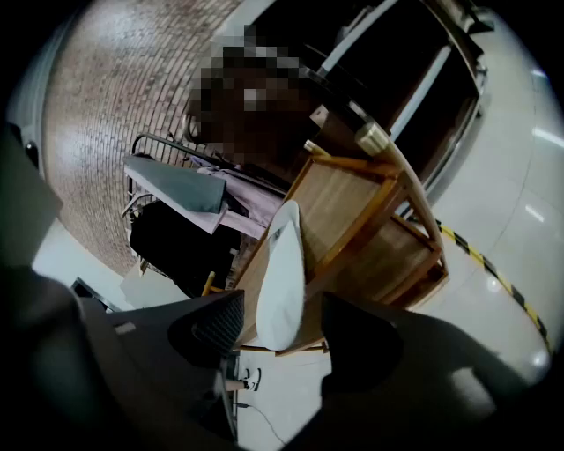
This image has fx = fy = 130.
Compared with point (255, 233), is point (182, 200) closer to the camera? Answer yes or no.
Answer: Yes
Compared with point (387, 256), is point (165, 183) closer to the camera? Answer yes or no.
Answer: No
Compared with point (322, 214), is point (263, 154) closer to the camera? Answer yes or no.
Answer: No
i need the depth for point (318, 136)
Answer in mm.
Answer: It's 323 mm away.
